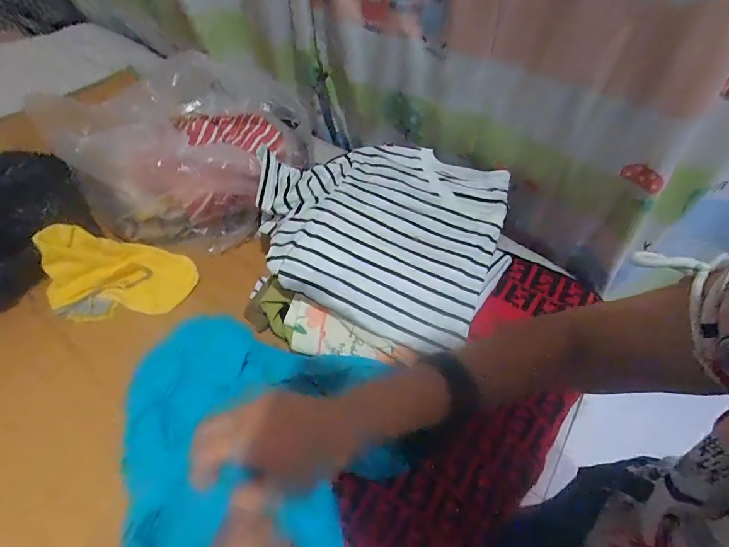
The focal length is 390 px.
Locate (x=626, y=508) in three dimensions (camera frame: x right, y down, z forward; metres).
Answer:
(0.254, 0.227, 0.382)

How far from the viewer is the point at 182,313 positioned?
0.544 m

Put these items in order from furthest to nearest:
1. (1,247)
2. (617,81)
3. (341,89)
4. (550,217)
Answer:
(341,89) > (550,217) > (1,247) > (617,81)

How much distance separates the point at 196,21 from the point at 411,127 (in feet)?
1.810

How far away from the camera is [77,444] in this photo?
42.9 centimetres

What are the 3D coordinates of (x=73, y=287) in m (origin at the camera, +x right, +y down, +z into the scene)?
(-0.373, 0.017, 0.505)

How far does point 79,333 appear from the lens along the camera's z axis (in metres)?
0.499

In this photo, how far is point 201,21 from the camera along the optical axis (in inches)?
33.61

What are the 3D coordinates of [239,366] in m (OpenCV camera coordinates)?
(-0.144, 0.107, 0.454)

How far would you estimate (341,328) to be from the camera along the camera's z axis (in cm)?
47.1

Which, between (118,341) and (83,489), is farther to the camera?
(118,341)

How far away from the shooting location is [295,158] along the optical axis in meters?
0.649

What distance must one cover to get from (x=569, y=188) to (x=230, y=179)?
1.579ft

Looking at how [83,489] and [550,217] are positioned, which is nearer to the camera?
[83,489]

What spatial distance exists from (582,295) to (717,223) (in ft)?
1.149

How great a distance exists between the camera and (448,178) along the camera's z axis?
0.565 meters

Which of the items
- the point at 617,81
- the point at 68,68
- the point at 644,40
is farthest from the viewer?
the point at 68,68

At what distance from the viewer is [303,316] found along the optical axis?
1.571 ft

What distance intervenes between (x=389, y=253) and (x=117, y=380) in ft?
1.200

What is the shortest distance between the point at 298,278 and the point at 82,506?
31.0 cm

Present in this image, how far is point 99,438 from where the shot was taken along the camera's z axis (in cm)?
43.6

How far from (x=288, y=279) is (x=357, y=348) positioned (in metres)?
0.113

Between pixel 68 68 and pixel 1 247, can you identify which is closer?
pixel 1 247
